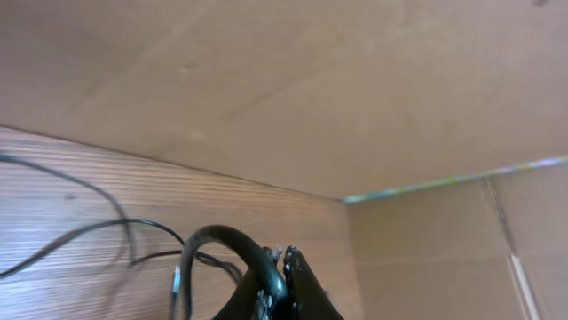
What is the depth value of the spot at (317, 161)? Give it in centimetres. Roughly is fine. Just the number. 55
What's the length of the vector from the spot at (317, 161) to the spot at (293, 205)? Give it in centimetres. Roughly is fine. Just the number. 25
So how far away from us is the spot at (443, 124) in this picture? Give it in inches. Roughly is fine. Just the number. 18
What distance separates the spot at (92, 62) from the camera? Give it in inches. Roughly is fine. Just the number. 10
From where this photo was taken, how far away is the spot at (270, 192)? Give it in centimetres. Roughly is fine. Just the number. 70
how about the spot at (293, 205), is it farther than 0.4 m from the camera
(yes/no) Yes.
